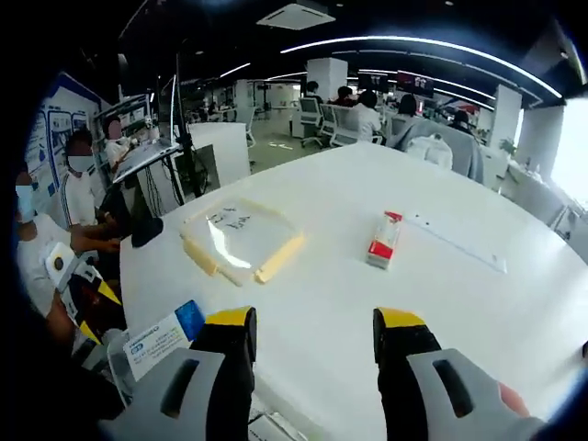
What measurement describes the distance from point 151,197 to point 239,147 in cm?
100.5

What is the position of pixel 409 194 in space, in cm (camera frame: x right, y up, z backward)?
(27.0, 8.5, -50.9)

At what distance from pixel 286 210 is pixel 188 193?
1833 mm

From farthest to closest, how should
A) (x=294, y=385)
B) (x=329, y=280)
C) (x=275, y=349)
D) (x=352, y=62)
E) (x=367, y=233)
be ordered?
(x=352, y=62) > (x=367, y=233) > (x=329, y=280) > (x=275, y=349) > (x=294, y=385)

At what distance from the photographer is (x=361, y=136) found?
6.545 ft

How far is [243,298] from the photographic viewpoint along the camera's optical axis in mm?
248

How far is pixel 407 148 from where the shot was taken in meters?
0.906

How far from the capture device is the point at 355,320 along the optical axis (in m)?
0.228

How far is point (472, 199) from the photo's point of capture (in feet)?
1.697

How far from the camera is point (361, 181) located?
557mm

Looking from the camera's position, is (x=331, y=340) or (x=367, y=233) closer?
(x=331, y=340)

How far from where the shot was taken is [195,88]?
11.546 ft

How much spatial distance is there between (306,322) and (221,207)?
0.312m

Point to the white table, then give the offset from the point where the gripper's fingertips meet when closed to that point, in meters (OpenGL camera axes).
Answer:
[442,303], offset (0.186, -0.068, -0.109)

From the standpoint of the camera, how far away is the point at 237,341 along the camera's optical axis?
0.067 meters

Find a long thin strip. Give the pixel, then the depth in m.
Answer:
(457,243), 0.344 m

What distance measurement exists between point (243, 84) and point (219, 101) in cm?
82.5

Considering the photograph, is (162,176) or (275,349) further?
(162,176)

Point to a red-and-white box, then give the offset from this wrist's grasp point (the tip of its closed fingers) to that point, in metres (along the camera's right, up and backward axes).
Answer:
[381,241], offset (0.101, 0.026, -0.188)

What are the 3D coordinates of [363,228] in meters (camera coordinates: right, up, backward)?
(0.096, -0.009, -0.380)

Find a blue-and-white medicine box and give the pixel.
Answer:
[163, 335]
